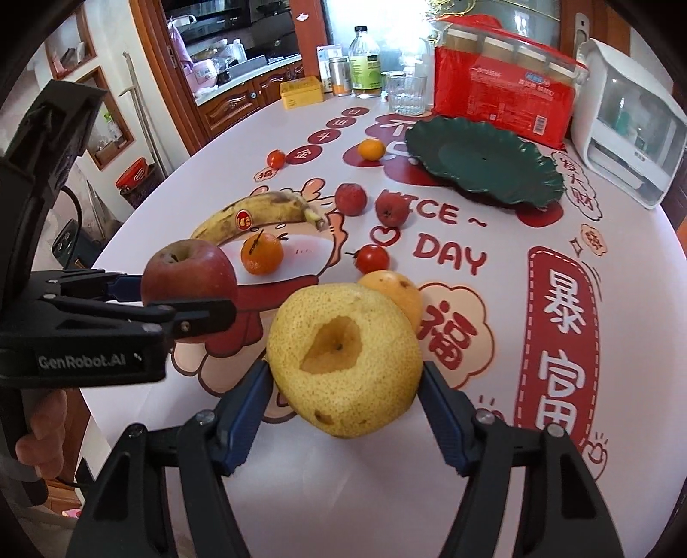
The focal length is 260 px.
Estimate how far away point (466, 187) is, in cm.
24.5
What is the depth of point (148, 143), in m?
0.931
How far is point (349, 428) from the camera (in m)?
0.087
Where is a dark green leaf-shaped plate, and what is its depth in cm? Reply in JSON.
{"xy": [481, 159], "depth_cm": 30.0}
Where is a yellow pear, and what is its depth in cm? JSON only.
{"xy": [346, 359], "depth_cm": 9.3}
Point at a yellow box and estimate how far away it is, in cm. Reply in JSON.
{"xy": [301, 92], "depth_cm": 48.0}
